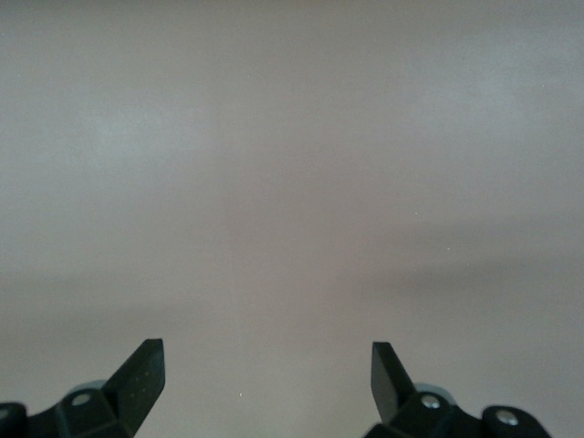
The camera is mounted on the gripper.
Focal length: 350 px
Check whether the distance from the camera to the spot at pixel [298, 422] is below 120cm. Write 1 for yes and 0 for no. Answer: 1
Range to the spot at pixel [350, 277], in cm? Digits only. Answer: 57.3
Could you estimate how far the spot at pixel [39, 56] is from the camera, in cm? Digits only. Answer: 52.5
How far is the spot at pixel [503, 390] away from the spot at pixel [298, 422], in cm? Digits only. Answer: 35.7
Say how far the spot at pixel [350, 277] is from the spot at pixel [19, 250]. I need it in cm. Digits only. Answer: 54.3
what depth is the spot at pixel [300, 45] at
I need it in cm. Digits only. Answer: 52.0
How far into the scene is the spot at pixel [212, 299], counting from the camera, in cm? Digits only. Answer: 58.1
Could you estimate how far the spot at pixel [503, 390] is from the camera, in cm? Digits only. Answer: 60.0
